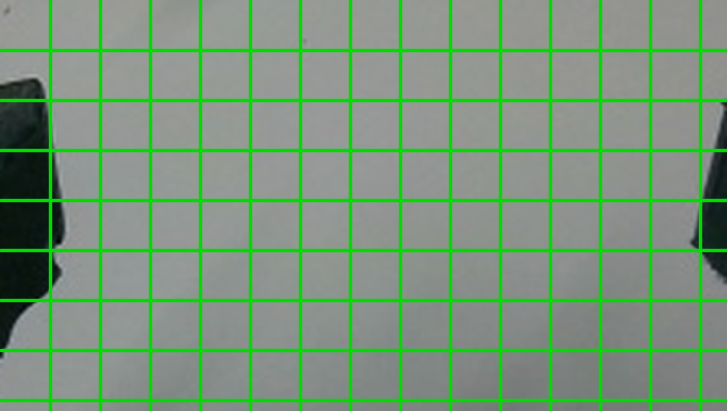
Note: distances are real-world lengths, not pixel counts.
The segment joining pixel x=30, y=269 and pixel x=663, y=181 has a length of 14.3 cm.
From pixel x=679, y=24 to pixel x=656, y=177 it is 6.2 cm.
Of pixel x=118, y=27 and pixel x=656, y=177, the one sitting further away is pixel x=118, y=27.
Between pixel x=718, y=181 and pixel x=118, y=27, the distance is 23.0 cm.
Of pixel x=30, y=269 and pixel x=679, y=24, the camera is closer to pixel x=30, y=269.
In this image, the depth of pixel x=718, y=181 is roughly 9.0 cm.
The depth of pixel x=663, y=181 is 17.3 cm.
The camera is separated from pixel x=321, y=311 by 16.6 cm.
